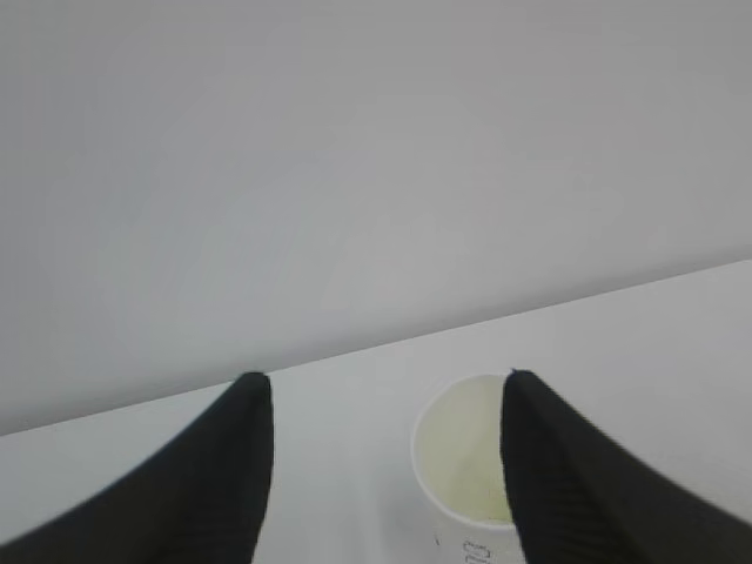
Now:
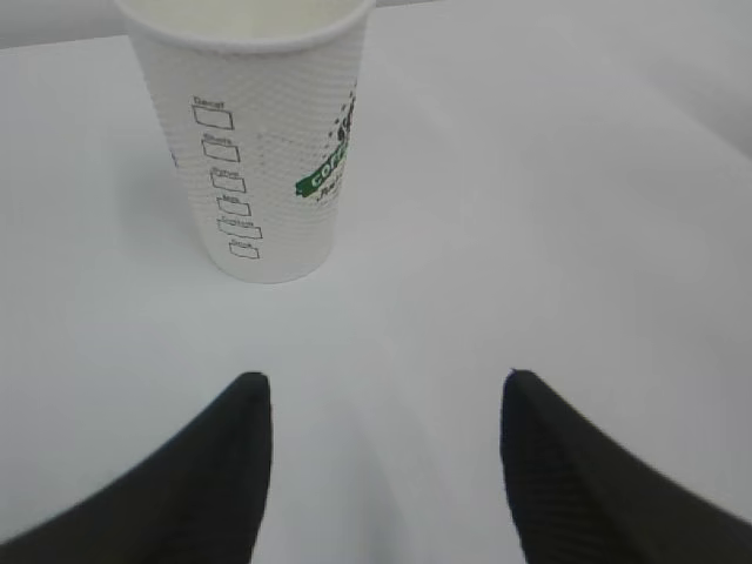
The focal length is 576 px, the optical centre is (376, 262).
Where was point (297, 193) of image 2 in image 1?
out of view
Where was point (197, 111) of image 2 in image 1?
[466, 545]
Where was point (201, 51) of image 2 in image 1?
[476, 529]
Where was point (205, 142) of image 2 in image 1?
[467, 557]
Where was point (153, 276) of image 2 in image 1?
out of view
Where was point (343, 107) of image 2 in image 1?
hidden
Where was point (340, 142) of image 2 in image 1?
hidden
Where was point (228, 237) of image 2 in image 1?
out of view
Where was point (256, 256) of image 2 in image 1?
out of view
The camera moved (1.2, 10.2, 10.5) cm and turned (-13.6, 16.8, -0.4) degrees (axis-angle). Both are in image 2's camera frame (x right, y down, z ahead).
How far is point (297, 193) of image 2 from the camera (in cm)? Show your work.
Same point in image 1: out of view, so can't triangulate
Depth by eye ≈ 20.0 cm
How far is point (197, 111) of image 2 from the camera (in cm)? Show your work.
Same point in image 1: (466, 545)
Lens distortion: small
Corrected for the turn = (466, 545) rotated by (13.6, -16.8, 0.4) degrees = (293, 389)
Disparity in y = 389 - 111 = 278 px
Pixels from centre = 389 - 262 = 127 px
Depth = (focal length * move down - pixels from centre * move ahead) / disparity = (576 * 10.2 - 127 * 10.5) / 278 = (5875.2 - 1333.5) / 278 = 4541.7 / 278 = 16.3 cm
